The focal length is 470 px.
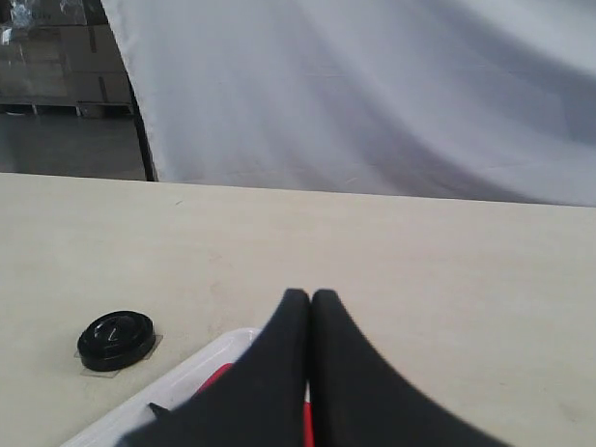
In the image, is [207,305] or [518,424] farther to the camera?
[207,305]

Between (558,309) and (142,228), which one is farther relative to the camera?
(142,228)

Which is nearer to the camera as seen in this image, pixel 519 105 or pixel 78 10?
pixel 519 105

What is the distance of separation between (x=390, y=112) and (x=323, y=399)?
1.05 m

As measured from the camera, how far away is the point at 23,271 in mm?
566

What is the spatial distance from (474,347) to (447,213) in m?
0.27

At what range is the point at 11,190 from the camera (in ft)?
2.59

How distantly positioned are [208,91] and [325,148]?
1.029 feet

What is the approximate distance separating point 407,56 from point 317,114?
237 millimetres

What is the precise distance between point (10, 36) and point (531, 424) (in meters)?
4.24

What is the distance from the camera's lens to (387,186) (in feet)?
3.81

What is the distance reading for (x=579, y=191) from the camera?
3.517 feet

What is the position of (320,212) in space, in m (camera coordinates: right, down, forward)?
(0.032, -0.015, 0.678)

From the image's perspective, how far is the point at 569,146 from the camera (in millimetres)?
1029

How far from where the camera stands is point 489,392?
15.04 inches

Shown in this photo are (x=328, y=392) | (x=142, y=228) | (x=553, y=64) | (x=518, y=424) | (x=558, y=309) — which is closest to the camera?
(x=328, y=392)

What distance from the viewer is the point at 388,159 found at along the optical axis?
3.706 feet

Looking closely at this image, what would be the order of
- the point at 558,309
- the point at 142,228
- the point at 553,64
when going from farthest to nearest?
the point at 553,64 > the point at 142,228 > the point at 558,309

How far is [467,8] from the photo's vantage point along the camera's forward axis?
943mm

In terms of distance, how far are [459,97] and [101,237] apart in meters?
0.78

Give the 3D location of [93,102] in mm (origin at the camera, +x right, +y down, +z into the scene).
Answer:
(-1578, -932, 3663)

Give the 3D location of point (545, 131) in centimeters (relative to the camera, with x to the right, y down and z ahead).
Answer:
(53.2, -19.8, 102.6)

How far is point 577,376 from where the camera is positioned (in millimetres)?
395
